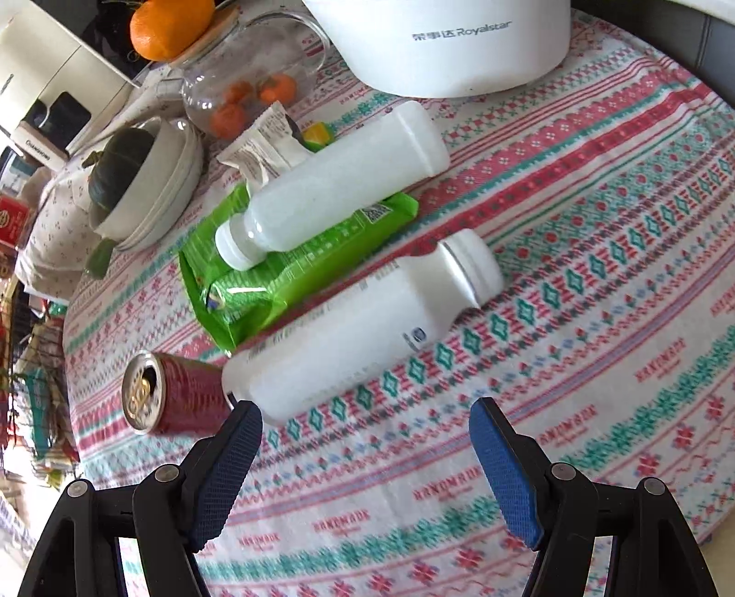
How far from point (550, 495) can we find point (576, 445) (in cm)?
10.0

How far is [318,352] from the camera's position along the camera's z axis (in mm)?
155

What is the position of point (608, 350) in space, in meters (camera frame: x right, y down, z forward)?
(0.129, 0.023, 0.142)

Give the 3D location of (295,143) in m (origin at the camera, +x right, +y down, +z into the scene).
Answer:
(-0.058, -0.129, 0.234)

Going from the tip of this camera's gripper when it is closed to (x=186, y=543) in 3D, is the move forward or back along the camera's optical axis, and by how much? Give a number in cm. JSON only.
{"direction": "back", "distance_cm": 7.9}

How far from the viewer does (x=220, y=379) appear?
0.183 meters

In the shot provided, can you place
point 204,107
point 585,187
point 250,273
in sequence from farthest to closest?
point 204,107 → point 250,273 → point 585,187

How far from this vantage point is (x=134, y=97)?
1.035ft

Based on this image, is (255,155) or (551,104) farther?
(255,155)

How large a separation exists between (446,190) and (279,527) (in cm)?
24.8

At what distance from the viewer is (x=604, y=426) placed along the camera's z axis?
5.23 inches

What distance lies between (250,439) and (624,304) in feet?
0.629

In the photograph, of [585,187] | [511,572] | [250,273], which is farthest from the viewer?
[250,273]

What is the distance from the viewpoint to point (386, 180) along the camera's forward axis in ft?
0.588

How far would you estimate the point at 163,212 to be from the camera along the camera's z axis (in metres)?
0.277

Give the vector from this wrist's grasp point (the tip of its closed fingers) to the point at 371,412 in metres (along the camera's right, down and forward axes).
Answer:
(0.001, 0.023, 0.052)

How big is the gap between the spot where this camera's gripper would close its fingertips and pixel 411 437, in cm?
5.8

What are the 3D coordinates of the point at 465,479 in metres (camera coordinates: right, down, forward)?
(0.052, 0.091, 0.153)

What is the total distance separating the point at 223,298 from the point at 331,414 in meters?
0.117

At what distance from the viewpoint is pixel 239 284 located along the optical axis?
224 mm

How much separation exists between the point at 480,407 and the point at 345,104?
0.883 feet

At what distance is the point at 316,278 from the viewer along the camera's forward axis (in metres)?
0.205

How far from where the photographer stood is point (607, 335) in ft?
0.471

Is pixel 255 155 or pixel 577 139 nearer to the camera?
pixel 577 139

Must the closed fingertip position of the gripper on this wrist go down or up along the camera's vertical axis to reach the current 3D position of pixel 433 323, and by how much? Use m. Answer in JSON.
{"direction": "up", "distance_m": 0.029}

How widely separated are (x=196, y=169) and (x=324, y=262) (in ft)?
0.700
